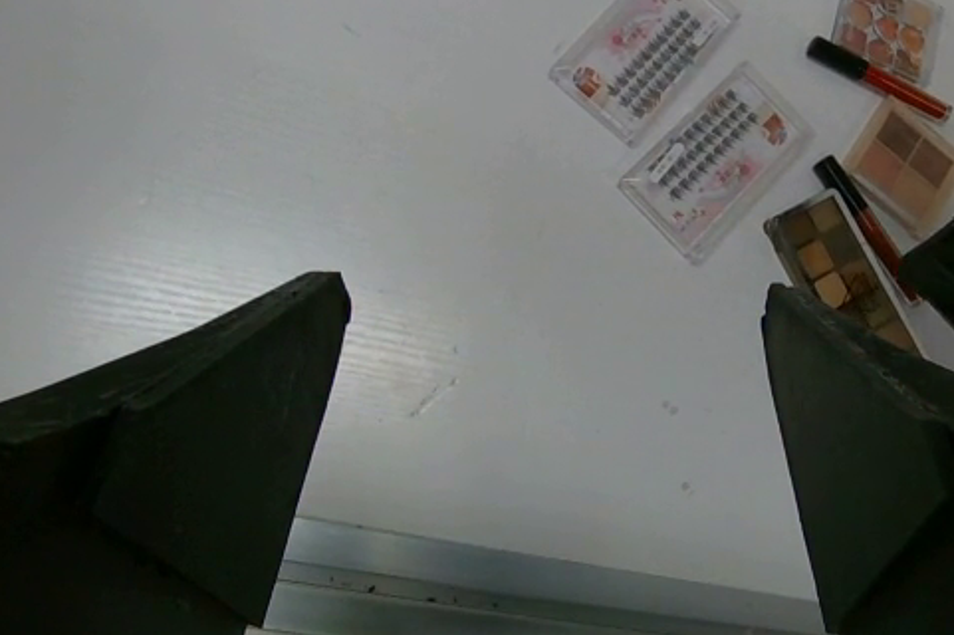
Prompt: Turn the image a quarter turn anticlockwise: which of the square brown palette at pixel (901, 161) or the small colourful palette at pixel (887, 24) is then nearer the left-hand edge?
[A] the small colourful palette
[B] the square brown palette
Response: [A] the small colourful palette

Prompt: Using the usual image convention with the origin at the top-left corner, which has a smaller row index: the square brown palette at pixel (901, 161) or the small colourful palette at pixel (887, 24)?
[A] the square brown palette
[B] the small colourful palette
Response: [B] the small colourful palette

